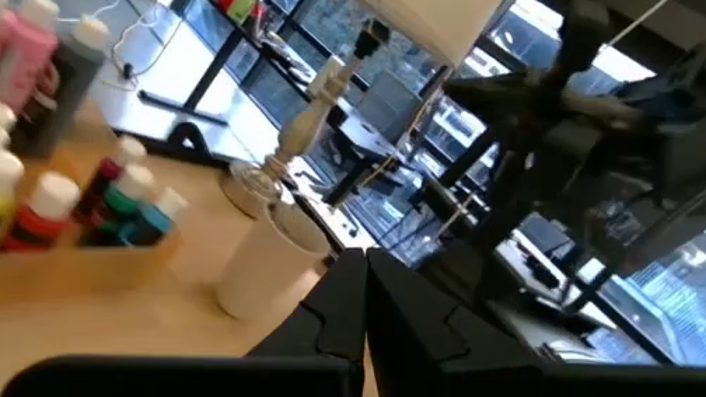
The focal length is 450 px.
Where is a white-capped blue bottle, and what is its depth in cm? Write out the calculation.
Position in the image: (142, 233)
Edge pixels: (138, 209), (167, 233)
Size in pixels = √((167 − 138)² + (233 − 209)²) = 38 px
True size ≈ 3.5 cm
Distance = focal length × true size ÷ size in pixels = 450 × 3.5 ÷ 38 = 41.4 cm
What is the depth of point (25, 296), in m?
0.34
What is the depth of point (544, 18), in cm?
321.2
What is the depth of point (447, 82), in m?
0.41
